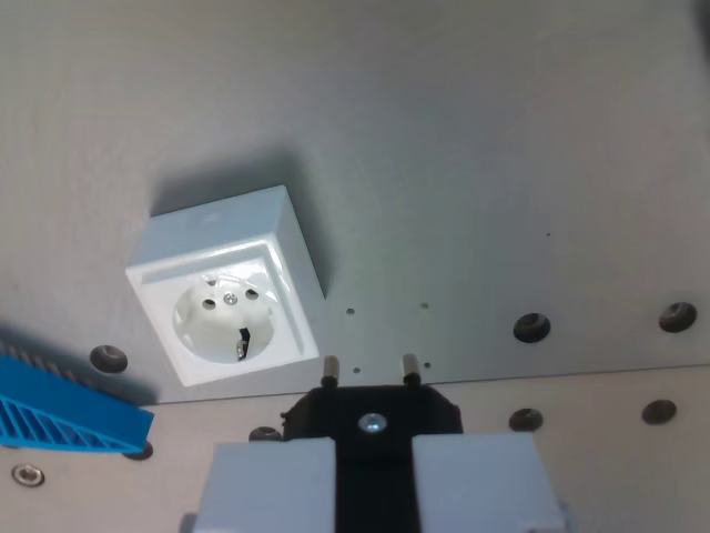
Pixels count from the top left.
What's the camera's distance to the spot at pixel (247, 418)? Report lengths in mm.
356 millimeters
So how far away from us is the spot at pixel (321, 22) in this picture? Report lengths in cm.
25.7 centimeters
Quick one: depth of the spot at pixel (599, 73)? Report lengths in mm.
268 millimeters
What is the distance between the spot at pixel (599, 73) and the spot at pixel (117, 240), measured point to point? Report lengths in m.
0.217 meters
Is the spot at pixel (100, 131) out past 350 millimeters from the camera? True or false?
false
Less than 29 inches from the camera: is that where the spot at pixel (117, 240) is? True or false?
true
